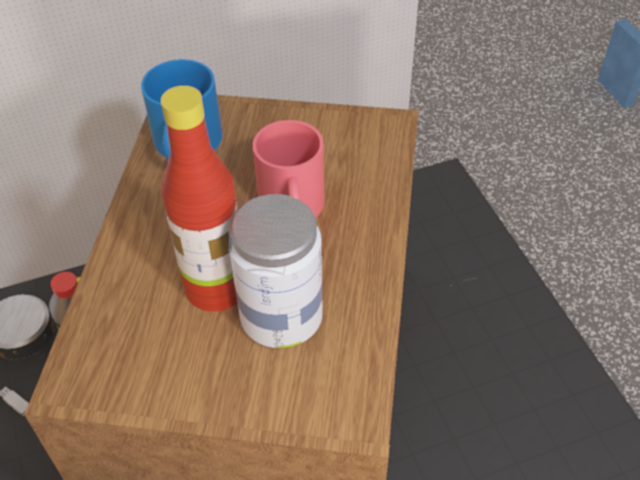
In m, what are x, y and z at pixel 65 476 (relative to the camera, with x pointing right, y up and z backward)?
(-0.247, -0.229, -0.795)

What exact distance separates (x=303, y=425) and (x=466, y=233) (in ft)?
1.917

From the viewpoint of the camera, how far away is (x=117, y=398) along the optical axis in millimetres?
709

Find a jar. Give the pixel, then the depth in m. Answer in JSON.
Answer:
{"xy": [277, 269], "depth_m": 0.653}

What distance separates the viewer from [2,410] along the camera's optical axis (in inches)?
40.39

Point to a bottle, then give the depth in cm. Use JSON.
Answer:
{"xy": [198, 203], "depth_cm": 65.7}

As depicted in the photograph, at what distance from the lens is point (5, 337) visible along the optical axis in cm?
105.4

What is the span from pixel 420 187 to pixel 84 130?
1.712ft

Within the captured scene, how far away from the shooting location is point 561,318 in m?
1.102

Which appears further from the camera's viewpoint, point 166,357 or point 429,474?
point 429,474

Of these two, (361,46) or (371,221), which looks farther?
(361,46)

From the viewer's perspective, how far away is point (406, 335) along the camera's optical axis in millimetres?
1089

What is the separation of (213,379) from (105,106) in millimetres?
651

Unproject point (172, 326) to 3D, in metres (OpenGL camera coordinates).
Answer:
(-0.136, -0.080, -0.756)

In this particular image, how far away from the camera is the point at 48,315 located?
42.52 inches

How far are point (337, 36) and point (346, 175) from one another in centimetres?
49.0

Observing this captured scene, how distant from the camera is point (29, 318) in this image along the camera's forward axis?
1.073m

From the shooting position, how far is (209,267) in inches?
28.18

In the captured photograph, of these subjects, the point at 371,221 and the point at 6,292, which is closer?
the point at 371,221
